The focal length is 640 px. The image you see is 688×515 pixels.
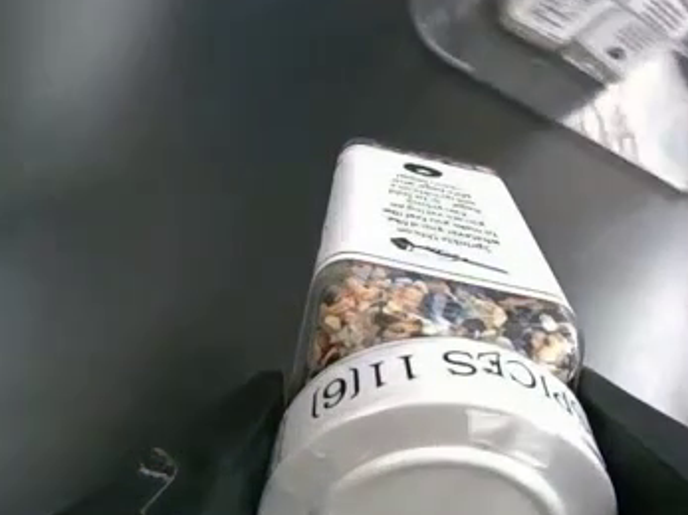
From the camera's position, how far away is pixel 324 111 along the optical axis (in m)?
0.30

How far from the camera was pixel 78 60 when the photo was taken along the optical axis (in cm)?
25.2

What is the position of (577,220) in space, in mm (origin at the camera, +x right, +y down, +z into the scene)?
(130, -20, 354)

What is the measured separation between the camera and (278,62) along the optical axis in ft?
0.97

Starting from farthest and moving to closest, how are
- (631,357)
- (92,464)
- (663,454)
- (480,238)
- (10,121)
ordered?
(631,357) > (10,121) > (92,464) > (480,238) > (663,454)

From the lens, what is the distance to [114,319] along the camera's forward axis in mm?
225

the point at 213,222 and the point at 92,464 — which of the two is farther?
the point at 213,222

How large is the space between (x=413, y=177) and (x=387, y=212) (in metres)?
0.02

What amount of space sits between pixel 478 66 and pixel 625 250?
0.438 feet

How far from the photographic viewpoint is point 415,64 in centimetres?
33.5

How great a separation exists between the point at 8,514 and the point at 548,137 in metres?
0.31

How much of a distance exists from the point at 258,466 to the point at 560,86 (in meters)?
0.35

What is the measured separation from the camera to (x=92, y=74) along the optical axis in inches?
9.93

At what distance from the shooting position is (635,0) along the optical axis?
0.34 meters

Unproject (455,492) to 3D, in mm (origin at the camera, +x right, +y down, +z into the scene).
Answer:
(13, 28, 74)

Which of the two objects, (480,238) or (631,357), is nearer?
(480,238)

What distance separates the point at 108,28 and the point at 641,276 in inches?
11.80

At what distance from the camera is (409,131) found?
1.040 feet

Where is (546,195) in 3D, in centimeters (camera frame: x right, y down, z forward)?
(11.0, -3.4, 34.8)

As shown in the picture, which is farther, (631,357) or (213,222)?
(631,357)

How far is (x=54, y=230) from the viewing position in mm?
226

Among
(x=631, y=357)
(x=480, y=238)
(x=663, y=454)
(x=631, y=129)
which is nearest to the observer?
(x=663, y=454)

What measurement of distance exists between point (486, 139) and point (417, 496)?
28.9 cm
